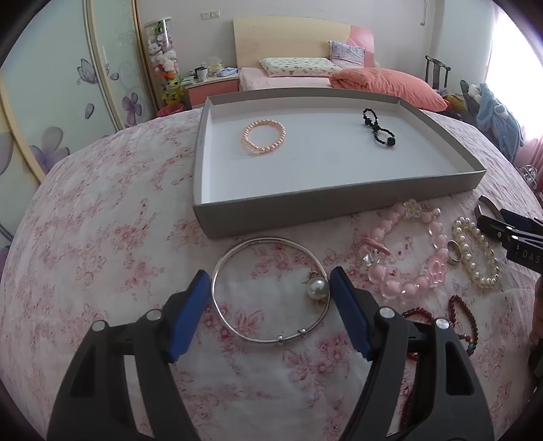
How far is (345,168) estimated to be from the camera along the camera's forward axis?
0.609 ft

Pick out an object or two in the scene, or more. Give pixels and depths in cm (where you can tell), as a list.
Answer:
- thin silver bangle (237,325)
- pink pearl bracelet (263,137)
- grey tray (305,206): 13.0 cm
- silver ring (454,253)
- pearl charm (317,288): 11.4 cm
- black bead bracelet (378,127)

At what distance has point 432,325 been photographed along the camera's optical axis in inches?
2.27

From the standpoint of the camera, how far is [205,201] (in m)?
0.144

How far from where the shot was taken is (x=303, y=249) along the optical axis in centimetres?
13.5

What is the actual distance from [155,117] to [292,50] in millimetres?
1503

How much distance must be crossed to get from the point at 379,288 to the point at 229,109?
0.881 ft

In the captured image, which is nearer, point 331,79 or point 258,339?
point 258,339

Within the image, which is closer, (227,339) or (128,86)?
(227,339)

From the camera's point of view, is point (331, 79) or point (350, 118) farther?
point (331, 79)

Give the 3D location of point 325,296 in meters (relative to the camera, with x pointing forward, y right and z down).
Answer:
(0.114, 0.032, 0.044)

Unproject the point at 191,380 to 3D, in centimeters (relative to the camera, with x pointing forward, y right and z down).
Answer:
(8.4, -4.3, 8.7)

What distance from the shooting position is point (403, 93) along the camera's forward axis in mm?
854

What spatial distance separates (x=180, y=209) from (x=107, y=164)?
178mm

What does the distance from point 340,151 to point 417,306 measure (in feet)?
0.539

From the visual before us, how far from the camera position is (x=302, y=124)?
0.778 ft

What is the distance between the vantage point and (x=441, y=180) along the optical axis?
0.449 feet

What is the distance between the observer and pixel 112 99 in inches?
34.67
